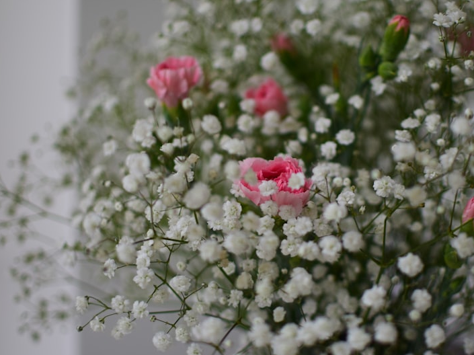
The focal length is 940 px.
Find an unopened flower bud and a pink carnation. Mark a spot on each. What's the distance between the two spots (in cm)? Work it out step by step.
Unopened flower bud: pixel (395, 38), depth ≈ 54.9 cm
Pink carnation: pixel (275, 175), depth ≈ 50.0 cm
Gap in the image plane ≈ 10.6 cm
Depth gap = 54.9 - 50.0 = 4.9 cm
Distance = √(gap in the image plane² + depth gap²) = √(10.6² + 4.9²) = 11.7 cm
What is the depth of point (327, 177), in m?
0.501
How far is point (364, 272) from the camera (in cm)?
57.3
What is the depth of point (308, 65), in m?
0.682
